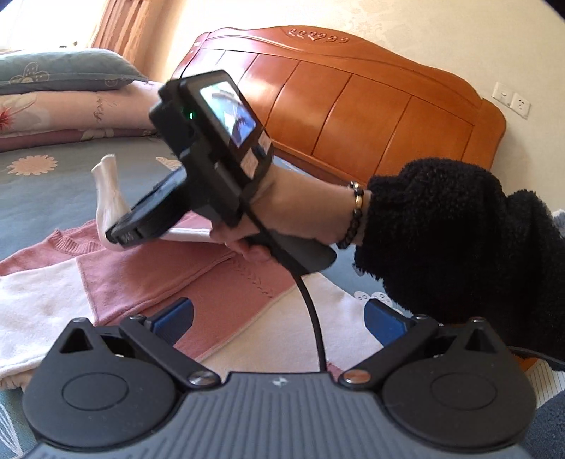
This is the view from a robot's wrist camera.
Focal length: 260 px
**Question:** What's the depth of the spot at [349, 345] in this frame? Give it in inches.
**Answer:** roughly 12.5 inches

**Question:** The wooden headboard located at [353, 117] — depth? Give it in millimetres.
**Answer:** roughly 869 millimetres

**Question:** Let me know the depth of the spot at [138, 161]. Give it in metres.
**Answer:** roughly 0.586 metres

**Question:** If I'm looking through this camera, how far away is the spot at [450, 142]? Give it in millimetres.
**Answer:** roughly 714 millimetres

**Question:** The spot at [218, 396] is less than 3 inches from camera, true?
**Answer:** yes

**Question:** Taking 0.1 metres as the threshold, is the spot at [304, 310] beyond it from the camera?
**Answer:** yes

